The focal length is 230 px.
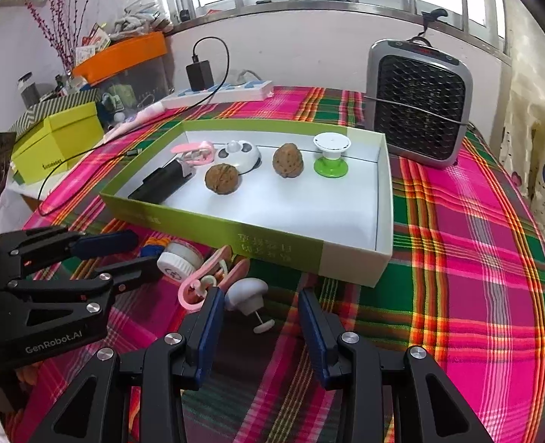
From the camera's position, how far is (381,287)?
131 mm

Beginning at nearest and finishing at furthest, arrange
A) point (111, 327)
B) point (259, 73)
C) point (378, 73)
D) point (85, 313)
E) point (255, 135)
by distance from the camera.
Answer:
point (85, 313) → point (111, 327) → point (378, 73) → point (255, 135) → point (259, 73)

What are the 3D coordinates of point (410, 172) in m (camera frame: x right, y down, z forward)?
(0.144, -0.053, 0.210)

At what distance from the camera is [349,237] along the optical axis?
15.9 centimetres

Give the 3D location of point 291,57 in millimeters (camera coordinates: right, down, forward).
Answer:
(52, -396, 460)

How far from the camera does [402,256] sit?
0.474 feet

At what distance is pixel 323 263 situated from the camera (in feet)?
0.42

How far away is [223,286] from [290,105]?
34.0cm

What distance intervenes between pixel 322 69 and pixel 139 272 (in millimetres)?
556

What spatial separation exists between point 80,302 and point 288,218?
0.15m

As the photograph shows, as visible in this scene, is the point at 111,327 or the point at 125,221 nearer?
the point at 111,327

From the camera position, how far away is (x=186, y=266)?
5.08 inches

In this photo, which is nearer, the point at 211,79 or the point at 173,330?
the point at 173,330

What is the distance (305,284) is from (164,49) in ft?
2.24

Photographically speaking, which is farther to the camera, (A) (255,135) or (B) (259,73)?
(B) (259,73)

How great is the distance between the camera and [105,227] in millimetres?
192

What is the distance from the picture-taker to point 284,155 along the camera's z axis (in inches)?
7.62

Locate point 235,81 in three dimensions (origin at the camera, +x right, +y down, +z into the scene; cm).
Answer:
(-7.1, -28.9, 41.2)

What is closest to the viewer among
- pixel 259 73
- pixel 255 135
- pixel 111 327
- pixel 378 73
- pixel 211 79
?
pixel 111 327

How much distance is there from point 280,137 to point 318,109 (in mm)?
153

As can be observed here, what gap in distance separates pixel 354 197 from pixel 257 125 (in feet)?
0.42

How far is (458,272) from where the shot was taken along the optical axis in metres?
0.13

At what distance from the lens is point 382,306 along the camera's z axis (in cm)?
12.3
